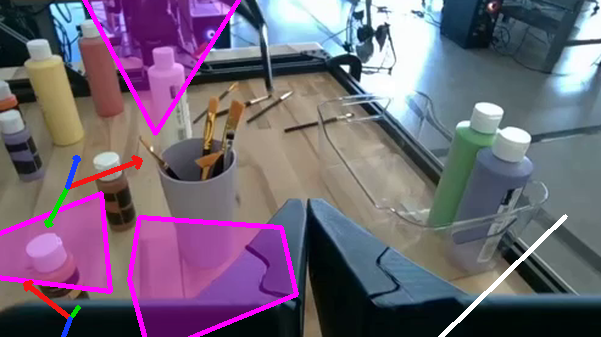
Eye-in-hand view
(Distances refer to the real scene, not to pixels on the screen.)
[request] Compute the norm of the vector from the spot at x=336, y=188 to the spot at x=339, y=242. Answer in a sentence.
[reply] The distance is about 1.6 feet.
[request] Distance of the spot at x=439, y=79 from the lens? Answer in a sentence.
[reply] It's roughly 9.2 feet from the lens.
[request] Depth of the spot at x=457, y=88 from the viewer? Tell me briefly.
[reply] About 8.9 feet from the camera.
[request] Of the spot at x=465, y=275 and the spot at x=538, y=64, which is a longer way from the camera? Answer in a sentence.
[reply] It would be the spot at x=538, y=64.
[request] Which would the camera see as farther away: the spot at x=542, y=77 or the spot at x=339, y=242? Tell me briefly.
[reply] The spot at x=542, y=77.
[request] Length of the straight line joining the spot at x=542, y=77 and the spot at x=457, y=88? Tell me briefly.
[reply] About 2.3 feet.
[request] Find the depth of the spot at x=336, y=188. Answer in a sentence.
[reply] I'd say 1.8 feet.
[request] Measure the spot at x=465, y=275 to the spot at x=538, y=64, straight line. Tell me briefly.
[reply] Roughly 10.5 feet.
